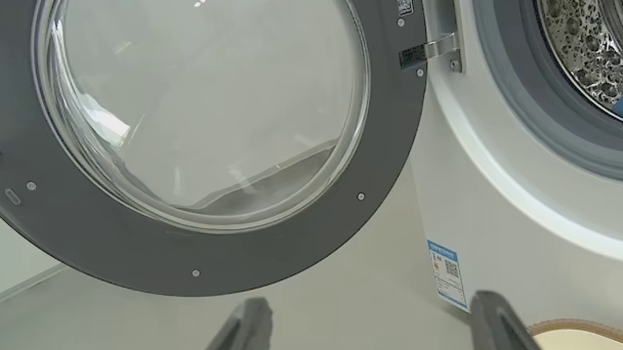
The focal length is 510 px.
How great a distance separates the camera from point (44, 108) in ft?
1.431

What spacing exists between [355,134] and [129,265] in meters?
0.253

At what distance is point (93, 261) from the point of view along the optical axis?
1.586 ft

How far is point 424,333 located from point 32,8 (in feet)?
1.982

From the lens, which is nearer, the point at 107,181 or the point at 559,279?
the point at 107,181

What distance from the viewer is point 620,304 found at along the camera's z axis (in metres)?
0.458

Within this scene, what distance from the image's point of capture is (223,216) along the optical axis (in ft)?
1.533

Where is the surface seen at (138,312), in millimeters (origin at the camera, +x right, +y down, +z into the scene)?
(-339, 272, 1008)

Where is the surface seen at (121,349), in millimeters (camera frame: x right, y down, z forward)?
(-340, 313, 910)

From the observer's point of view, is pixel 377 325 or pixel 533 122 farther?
pixel 377 325

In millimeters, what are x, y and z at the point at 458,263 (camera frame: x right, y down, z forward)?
(203, 122, 676)

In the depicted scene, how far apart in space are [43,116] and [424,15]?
354 mm

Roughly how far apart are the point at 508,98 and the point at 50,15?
40.0 cm

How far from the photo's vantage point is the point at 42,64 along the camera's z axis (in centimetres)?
42.4

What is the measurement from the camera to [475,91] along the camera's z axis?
1.750 feet

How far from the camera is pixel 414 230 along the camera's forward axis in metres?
0.991

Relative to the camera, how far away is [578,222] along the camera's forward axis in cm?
48.4

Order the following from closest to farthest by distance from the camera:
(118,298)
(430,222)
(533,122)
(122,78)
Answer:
1. (122,78)
2. (533,122)
3. (430,222)
4. (118,298)

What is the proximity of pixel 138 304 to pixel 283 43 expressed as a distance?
75.3cm

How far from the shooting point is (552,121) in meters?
0.467

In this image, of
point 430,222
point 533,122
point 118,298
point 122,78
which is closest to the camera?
point 122,78

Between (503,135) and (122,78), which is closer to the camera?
(122,78)

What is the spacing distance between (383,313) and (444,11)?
475 millimetres
